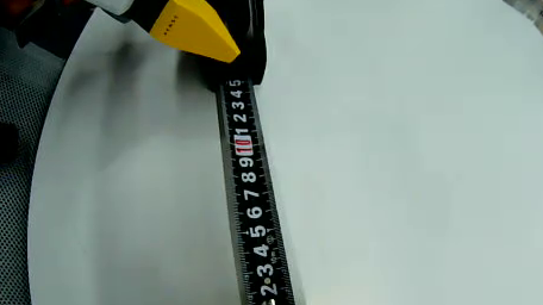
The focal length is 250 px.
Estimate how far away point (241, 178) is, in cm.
13.2
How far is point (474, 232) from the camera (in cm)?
14.3
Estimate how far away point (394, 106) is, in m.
0.169
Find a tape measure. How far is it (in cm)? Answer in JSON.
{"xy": [256, 231], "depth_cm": 12.4}
